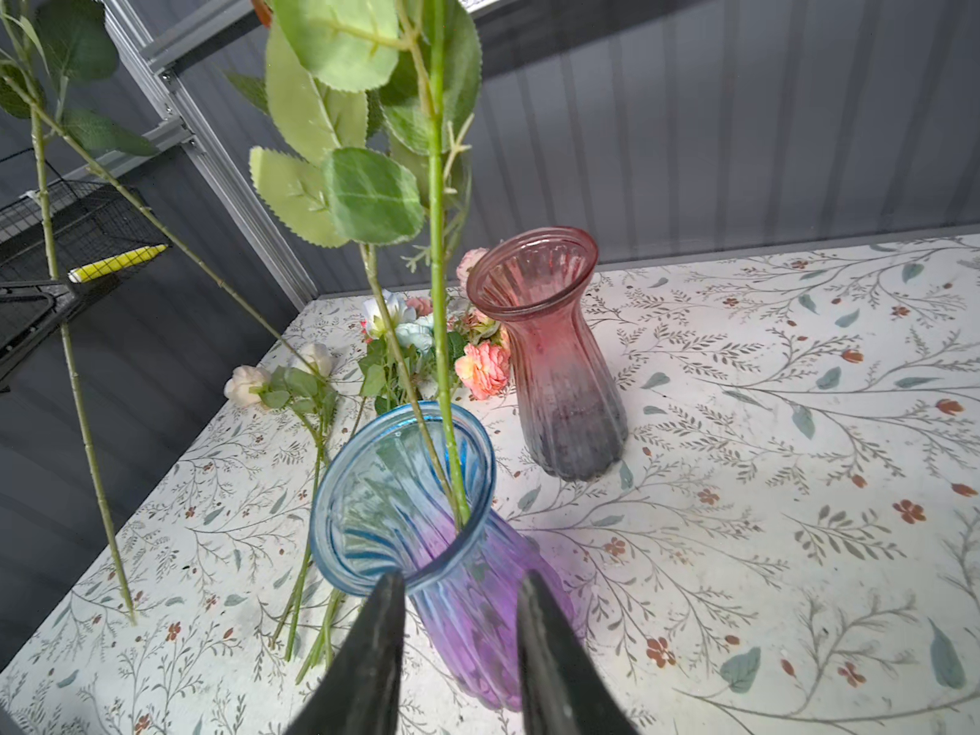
If horizontal pixel positions are counted from the image's right edge, is the pink vase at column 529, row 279's value smaller or larger than the gripper's?
Smaller
If the pink bloom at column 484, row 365 and the pink vase were lined up directly in front of the lens without changing how far each is from it, which would stay fully visible, the pink vase or the pink bloom?
The pink vase
